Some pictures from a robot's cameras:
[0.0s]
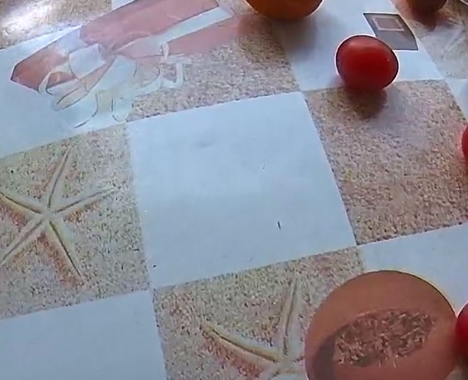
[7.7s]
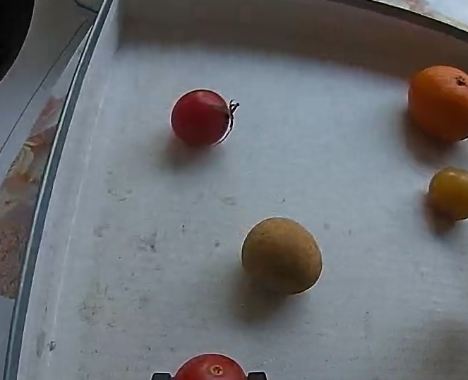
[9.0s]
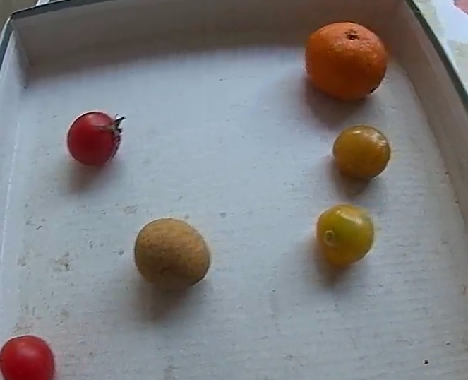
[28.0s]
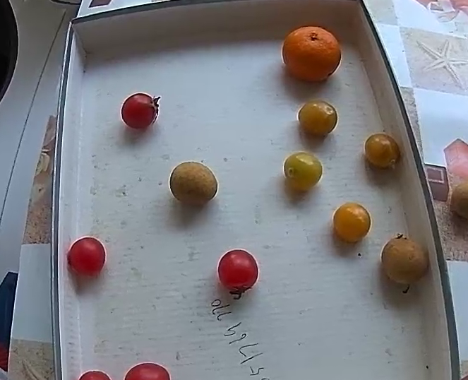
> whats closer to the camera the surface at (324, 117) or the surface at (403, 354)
the surface at (403, 354)
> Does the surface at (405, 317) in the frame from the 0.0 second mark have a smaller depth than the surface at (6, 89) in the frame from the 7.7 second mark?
yes
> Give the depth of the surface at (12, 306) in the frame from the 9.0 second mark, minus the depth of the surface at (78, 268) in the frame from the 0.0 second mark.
24 mm
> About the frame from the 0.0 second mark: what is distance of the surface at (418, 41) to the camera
179 mm
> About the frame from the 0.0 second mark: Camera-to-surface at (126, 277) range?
129 mm
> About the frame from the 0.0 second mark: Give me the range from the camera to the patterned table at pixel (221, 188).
143 mm
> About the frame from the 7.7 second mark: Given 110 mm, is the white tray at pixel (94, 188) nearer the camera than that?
no
